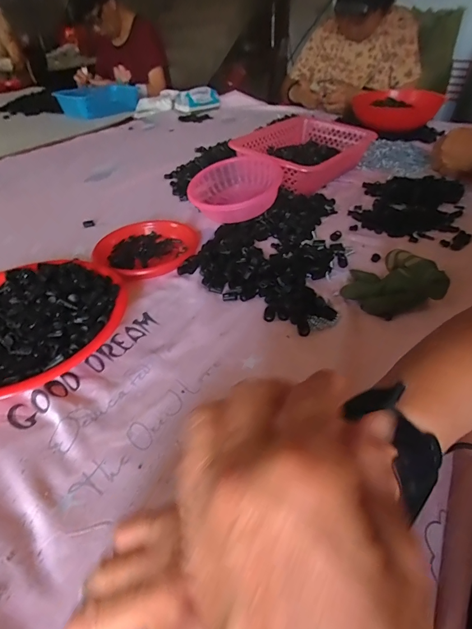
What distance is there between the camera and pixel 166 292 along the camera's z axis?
514mm

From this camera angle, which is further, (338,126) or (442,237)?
(338,126)

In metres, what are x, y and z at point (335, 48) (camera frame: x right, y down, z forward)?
(0.321, -0.859, 1.179)

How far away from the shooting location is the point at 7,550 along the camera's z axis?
27.3cm

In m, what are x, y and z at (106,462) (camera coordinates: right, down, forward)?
(-0.117, 0.134, 0.329)

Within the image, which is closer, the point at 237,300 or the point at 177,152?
the point at 237,300

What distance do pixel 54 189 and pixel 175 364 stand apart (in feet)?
1.925

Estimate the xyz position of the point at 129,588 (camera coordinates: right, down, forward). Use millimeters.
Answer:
(-56, 144, 192)

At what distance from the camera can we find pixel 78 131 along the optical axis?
1170 millimetres

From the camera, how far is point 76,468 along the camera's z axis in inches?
12.80

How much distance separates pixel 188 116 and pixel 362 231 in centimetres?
91.4

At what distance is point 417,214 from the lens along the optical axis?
65.9 cm

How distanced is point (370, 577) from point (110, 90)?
1674mm

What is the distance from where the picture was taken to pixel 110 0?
1.326 meters

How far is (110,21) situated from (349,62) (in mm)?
899

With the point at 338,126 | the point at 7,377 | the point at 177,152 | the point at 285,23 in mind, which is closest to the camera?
the point at 7,377

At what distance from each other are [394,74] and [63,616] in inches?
58.90

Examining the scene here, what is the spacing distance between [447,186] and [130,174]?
2.212 feet

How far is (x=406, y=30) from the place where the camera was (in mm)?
1089

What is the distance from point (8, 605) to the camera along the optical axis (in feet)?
0.813

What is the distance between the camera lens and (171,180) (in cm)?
81.4

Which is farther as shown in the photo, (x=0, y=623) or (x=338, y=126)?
(x=338, y=126)

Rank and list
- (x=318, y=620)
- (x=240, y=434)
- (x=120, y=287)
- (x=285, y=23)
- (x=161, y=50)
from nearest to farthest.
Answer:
1. (x=318, y=620)
2. (x=240, y=434)
3. (x=120, y=287)
4. (x=161, y=50)
5. (x=285, y=23)
